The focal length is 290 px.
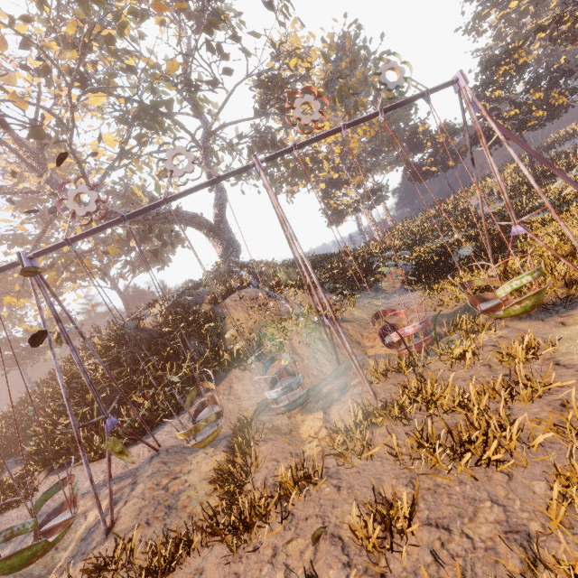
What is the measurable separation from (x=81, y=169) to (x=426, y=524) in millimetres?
20024

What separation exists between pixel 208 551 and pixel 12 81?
23613 mm

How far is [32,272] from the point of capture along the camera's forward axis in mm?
5250

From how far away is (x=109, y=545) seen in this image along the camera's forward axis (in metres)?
5.32

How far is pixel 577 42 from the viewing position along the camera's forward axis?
16000 mm

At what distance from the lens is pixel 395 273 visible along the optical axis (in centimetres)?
1825

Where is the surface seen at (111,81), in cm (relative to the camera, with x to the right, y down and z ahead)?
(-1398, -1633, 2277)

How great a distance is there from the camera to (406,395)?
5.22 m

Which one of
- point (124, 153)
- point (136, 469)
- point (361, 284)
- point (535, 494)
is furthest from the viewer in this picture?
point (124, 153)

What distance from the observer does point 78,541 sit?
663 cm

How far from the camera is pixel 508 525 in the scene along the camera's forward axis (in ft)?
9.59

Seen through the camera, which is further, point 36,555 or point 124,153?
point 124,153

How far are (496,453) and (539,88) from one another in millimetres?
35572

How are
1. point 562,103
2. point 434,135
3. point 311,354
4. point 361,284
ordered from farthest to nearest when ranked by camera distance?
1. point 434,135
2. point 562,103
3. point 361,284
4. point 311,354

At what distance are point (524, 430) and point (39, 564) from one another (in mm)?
9936

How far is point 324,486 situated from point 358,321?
8393 mm

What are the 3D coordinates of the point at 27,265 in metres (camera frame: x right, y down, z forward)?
(-6.10, -0.56, 6.75)

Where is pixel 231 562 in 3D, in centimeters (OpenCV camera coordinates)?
(-78, 369, 391)

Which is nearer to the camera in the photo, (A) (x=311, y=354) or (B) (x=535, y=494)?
(B) (x=535, y=494)

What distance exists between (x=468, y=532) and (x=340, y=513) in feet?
5.09

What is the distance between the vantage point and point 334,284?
17062 millimetres

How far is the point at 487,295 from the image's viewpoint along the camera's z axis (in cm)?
826

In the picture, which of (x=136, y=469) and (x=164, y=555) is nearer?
(x=164, y=555)
